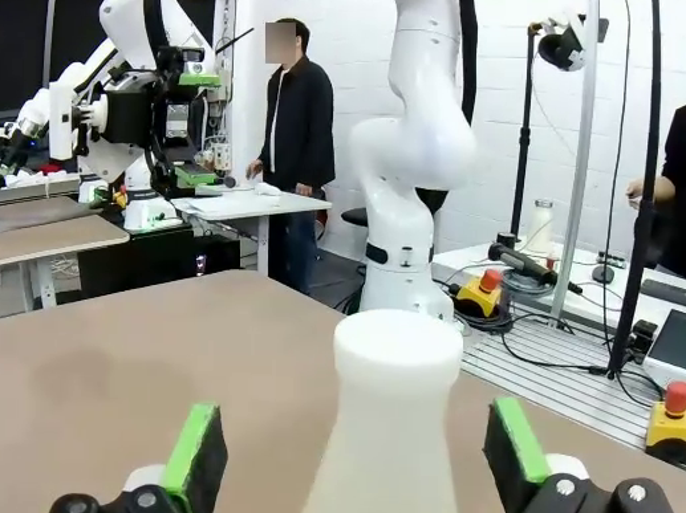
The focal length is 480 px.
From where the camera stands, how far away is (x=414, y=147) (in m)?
0.695

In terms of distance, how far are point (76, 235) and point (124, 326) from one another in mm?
1154

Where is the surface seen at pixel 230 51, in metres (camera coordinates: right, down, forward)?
(-1.172, -2.140, 4.591)

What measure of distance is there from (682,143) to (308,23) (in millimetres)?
3272

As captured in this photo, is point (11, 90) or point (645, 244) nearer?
point (645, 244)

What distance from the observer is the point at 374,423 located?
0.175 m

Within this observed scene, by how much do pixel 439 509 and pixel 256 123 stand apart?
4.520 meters

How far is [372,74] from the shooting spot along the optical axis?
133.71 inches

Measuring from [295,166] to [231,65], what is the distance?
2.817 metres

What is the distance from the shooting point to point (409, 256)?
0.769 meters

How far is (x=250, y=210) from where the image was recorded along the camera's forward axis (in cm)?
183.5

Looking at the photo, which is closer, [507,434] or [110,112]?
[507,434]

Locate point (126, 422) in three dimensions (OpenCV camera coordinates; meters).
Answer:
(-0.192, 0.144, 0.377)

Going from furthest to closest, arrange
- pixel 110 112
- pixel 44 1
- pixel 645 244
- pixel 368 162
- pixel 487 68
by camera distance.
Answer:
pixel 44 1 > pixel 487 68 > pixel 368 162 > pixel 645 244 > pixel 110 112

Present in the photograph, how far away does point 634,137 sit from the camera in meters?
2.085

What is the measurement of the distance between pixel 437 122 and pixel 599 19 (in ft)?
1.479

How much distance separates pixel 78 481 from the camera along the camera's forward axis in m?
0.294

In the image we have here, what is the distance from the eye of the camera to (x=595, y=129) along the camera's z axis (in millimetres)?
2225

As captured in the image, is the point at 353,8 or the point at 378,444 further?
the point at 353,8

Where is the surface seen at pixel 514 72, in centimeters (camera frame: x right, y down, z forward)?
(98.0, -107.6, 252.1)

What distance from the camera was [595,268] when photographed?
1.166 m

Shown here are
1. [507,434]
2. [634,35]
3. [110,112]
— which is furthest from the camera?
[634,35]

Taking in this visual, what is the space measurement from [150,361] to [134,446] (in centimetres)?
15.2
